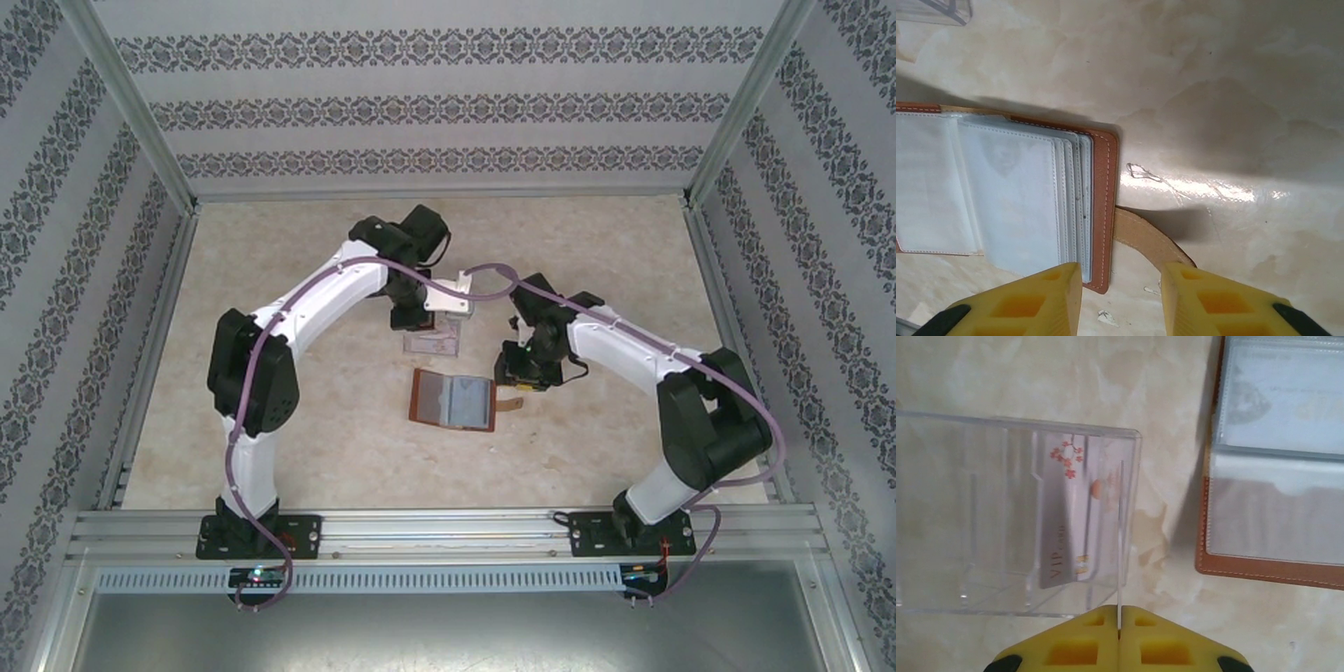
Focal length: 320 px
**Question:** Work out which of the thin pale plastic credit card at (1120, 537) and the surface at (1304, 449) is closer to the camera. Reply in plain English.
**Answer:** In the comparison between the thin pale plastic credit card at (1120, 537) and the surface at (1304, 449), the closer to the camera is the surface at (1304, 449).

**Question:** Hey, which is nearer the camera, the surface at (1196, 535) or the surface at (1063, 574)? Reply in plain English.
**Answer:** Measured from the camera, the closer of the surface at (1196, 535) and the surface at (1063, 574) is the surface at (1063, 574).

**Question:** Can you tell me whether the surface at (955, 451) or the surface at (1044, 504) is closer to the camera? Reply in plain English.
**Answer:** Comparing the surface at (955, 451) and the surface at (1044, 504), the smaller distance from the camera belongs to the surface at (1044, 504).

